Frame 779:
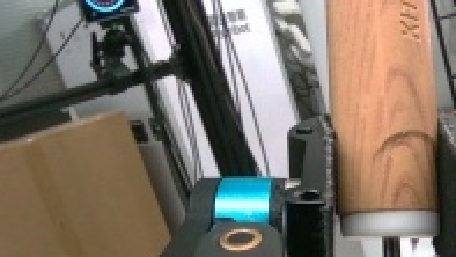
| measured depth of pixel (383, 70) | 11.2 cm |
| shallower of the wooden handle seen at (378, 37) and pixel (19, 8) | the wooden handle seen at (378, 37) |
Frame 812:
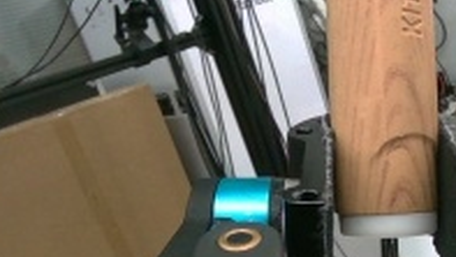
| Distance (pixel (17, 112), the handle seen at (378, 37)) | 204.0 cm |
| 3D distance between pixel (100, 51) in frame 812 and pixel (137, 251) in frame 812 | 109.9 cm |
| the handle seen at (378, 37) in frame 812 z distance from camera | 11.1 cm |
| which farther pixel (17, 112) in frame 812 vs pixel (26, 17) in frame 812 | pixel (26, 17) in frame 812 |
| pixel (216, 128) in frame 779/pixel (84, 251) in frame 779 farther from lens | pixel (84, 251) in frame 779 |
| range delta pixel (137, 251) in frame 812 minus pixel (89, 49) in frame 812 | -74.6 cm |
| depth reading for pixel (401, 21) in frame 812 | 11.2 cm |
